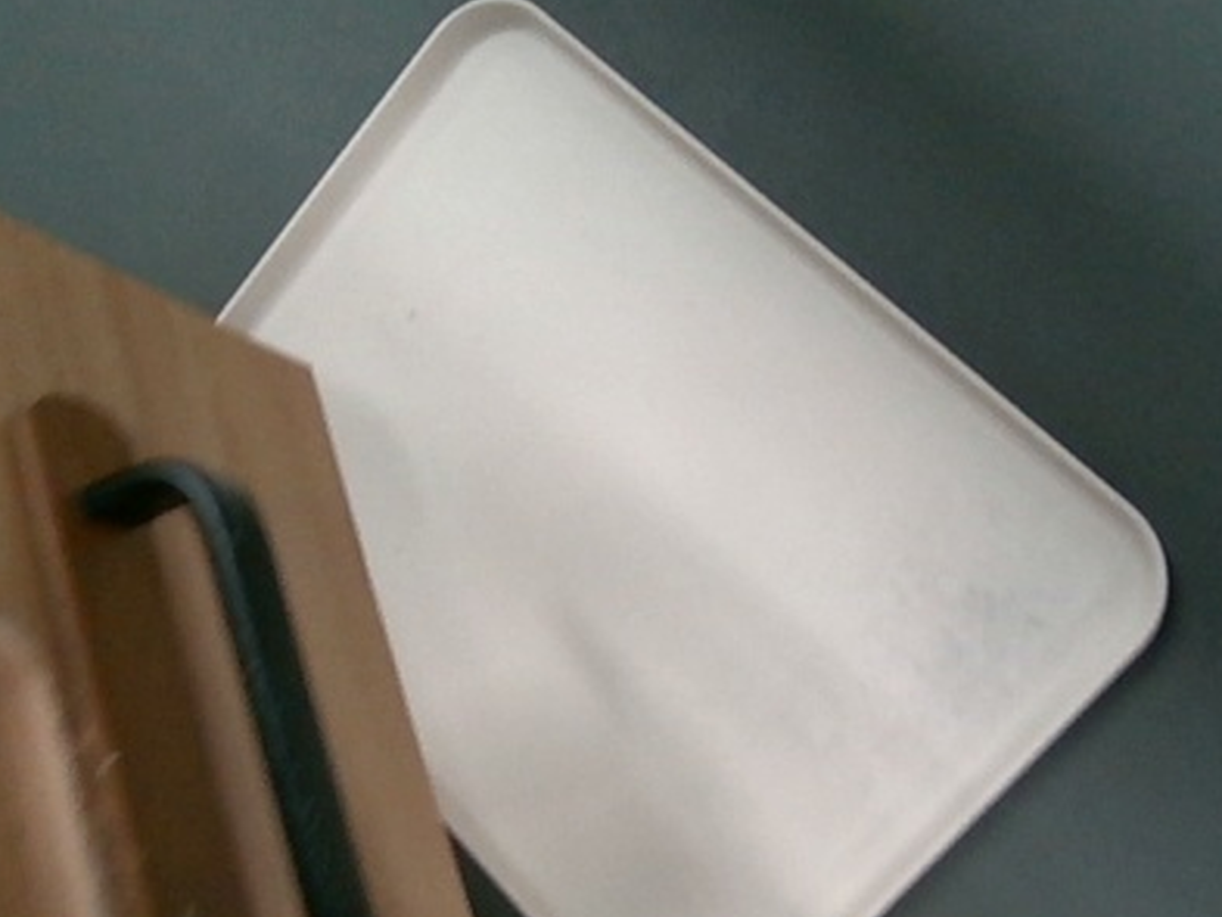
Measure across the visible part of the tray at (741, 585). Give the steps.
Physical span ≈ 37.9 cm
Edges: (295, 217), (950, 837)
Span in pixels = √((950 - 295)² + (837 - 217)²) = 902 px
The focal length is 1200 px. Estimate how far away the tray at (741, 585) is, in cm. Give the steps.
Depth = focal length × physical span / span in pixels = 1200 × 37.9 / 902 = 50.4 cm
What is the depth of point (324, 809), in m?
0.196
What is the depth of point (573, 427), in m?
0.485
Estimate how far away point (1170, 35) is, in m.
0.420
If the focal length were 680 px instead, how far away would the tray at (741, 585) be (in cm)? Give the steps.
Depth = focal length × physical span / span in pixels = 680 × 37.9 / 902 = 28.6 cm
